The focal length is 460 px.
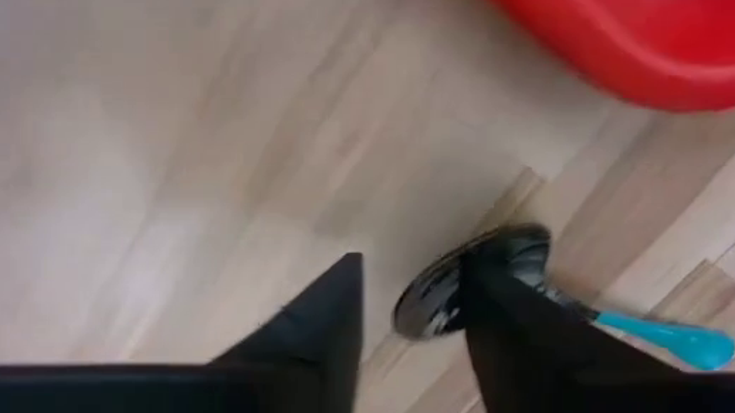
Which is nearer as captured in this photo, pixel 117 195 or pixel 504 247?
pixel 117 195

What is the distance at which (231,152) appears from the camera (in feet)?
0.324

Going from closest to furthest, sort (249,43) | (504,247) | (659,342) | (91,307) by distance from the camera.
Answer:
(249,43) → (91,307) → (504,247) → (659,342)

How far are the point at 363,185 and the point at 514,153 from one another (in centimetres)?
4.1

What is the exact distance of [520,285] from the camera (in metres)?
0.087

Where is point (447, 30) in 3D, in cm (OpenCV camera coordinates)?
(1.7, -3.8, 9.8)

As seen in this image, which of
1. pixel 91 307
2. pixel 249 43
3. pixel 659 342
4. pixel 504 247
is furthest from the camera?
pixel 659 342

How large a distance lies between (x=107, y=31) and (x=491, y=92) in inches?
3.17

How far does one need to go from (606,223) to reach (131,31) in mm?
139

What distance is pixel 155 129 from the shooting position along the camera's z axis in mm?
92

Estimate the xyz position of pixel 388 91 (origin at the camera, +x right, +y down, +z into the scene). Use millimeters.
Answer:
(5, -25, 101)

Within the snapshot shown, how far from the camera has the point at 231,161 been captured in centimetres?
10.0

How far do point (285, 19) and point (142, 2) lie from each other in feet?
0.082

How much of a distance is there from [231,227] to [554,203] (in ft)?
0.295

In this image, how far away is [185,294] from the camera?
114 mm

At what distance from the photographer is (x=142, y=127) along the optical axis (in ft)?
0.299

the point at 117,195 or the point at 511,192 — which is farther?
the point at 511,192

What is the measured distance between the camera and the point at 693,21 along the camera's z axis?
0.099m

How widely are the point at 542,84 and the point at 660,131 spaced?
4.7cm

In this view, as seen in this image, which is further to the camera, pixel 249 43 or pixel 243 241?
pixel 243 241

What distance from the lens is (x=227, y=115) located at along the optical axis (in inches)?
3.72

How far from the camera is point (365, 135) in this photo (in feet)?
0.346

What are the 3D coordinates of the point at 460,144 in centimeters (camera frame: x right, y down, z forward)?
(2.3, -1.6, 11.4)
